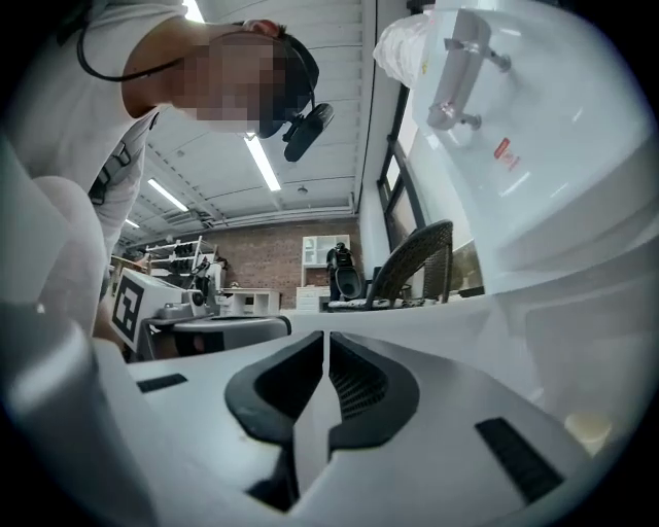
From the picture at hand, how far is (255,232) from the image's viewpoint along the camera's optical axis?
3906mm

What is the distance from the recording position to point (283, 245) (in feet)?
12.203

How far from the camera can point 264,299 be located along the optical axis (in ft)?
9.879

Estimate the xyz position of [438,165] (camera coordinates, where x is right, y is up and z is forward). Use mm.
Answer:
(905, 794, 1042)

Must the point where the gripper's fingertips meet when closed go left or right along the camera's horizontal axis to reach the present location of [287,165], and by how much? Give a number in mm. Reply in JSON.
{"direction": "left", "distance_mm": 797}

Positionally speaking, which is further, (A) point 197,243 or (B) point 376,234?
(A) point 197,243

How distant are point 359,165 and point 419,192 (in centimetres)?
148.9

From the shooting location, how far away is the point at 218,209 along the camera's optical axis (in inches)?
143.54

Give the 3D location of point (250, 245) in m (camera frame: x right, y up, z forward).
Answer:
(-2.081, 0.361, 3.798)

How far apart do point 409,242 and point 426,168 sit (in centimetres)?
138.6

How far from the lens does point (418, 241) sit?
0.376 metres

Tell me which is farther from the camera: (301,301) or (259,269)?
(259,269)

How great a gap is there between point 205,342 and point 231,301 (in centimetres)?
355.7

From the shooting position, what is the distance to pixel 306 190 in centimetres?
284.3

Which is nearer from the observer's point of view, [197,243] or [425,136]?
[425,136]

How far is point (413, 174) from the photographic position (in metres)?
1.496

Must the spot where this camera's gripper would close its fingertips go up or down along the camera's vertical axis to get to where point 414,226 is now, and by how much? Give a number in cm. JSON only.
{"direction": "up", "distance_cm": 43.8}

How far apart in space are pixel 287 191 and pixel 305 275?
194.1 centimetres

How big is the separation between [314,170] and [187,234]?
4.651 meters

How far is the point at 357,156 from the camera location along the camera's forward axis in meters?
2.361

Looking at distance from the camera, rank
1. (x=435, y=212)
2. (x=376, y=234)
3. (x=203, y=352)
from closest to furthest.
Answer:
1. (x=203, y=352)
2. (x=435, y=212)
3. (x=376, y=234)

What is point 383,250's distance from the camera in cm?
233.0

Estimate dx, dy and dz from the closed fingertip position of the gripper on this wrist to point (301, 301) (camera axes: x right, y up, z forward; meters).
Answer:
(-0.565, -0.760, 2.838)

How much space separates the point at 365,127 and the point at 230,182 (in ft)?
9.438

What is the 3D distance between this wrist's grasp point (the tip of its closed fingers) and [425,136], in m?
0.420

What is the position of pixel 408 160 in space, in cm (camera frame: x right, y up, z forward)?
(92.1, 118.0, 155.7)

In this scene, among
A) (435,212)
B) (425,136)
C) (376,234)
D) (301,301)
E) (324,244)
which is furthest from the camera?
(324,244)
